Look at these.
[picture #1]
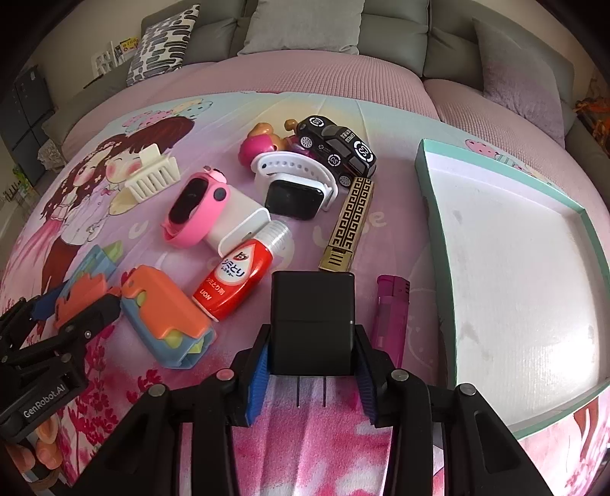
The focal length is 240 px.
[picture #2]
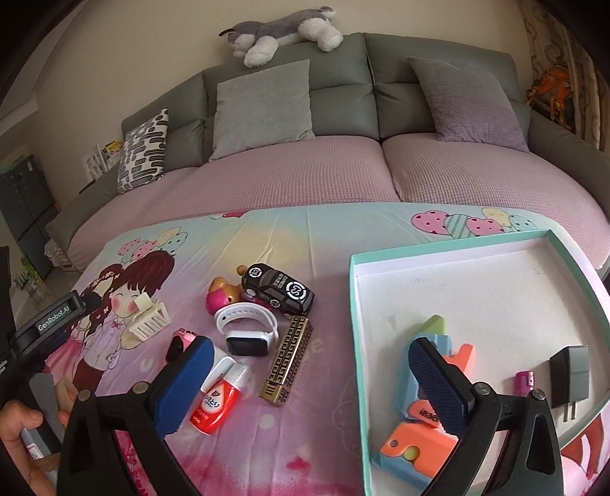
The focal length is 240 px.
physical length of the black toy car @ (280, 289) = 7.3 centimetres
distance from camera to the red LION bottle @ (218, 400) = 16.2 centimetres
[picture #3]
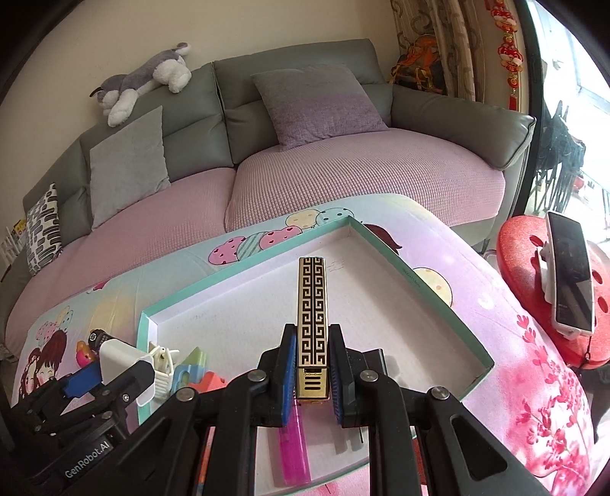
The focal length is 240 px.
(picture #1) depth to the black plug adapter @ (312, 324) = 10.5 centimetres
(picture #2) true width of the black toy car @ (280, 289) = 3.5 centimetres
